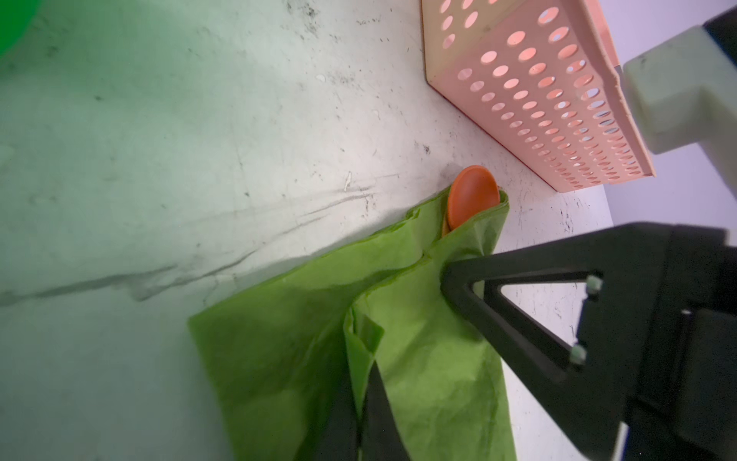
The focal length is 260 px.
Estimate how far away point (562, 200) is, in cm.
33.6
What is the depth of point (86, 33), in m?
0.073
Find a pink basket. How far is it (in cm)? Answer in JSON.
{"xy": [520, 60], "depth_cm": 15.7}
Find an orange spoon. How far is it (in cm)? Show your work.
Location: (474, 189)
Edges: (456, 176), (477, 213)
Apparent size = √((477 − 456)² + (213 − 176)²) = 43 px
True size ≈ 2.6 cm
Distance from the camera = focal length × true size ÷ apparent size = 260 × 2.6 ÷ 43 = 15.7 cm
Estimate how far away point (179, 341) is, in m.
0.071
